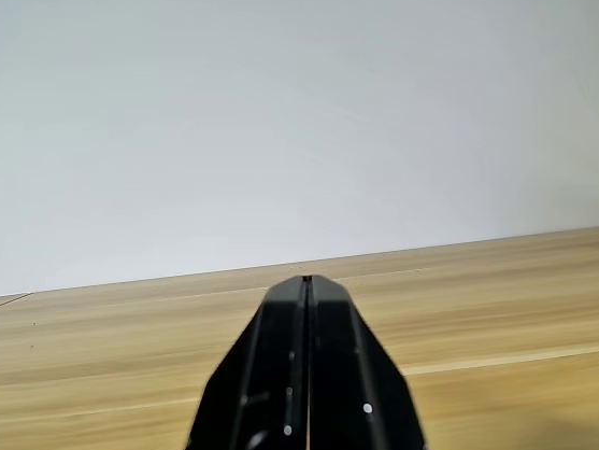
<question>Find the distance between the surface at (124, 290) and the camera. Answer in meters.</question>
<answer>Approximately 0.581 meters.</answer>
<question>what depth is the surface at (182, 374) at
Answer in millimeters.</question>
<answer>About 294 millimeters.</answer>
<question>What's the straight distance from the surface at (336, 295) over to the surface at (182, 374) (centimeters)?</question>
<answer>Estimated: 27.4 centimeters.</answer>
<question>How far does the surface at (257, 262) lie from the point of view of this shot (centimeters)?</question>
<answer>I'd say 62.6 centimeters.</answer>
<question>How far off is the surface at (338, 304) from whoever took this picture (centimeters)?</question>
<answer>Roughly 7.4 centimeters from the viewpoint.</answer>
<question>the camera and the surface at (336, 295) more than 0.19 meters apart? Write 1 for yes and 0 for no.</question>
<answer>0</answer>
